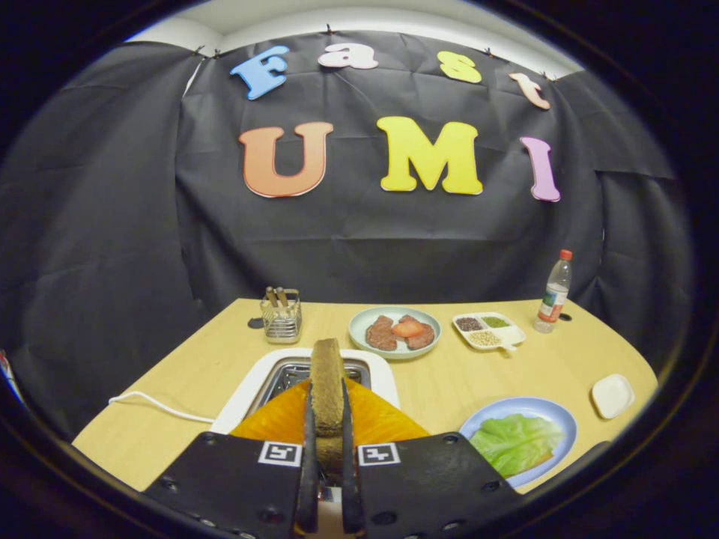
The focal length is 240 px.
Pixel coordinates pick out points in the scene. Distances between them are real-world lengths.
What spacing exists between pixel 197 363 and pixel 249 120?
881mm

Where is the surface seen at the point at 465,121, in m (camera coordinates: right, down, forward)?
(0.404, -0.617, 0.648)

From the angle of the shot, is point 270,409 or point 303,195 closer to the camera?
point 270,409

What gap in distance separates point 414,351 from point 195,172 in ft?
2.881

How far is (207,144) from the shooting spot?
0.600m

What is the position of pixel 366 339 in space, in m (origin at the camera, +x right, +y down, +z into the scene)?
(0.017, 0.170, 0.494)

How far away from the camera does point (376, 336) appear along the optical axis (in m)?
0.499

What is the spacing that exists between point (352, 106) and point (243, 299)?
0.851 meters

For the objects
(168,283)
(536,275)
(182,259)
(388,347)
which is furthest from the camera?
(536,275)

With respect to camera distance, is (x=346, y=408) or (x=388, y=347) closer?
(x=346, y=408)

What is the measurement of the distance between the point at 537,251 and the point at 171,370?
120.5cm

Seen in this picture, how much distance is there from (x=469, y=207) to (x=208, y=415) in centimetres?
92.2

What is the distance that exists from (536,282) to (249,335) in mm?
1045

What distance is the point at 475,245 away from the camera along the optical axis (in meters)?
0.766

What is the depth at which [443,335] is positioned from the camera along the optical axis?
517mm

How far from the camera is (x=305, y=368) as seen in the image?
0.191 meters

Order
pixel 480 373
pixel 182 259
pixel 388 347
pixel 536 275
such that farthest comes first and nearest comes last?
1. pixel 536 275
2. pixel 182 259
3. pixel 388 347
4. pixel 480 373

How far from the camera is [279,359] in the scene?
7.61 inches

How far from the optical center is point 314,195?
2.380ft

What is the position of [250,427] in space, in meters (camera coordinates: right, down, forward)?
(-0.044, 0.076, 0.072)

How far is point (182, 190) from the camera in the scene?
24.22 inches

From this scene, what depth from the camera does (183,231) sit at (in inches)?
25.92
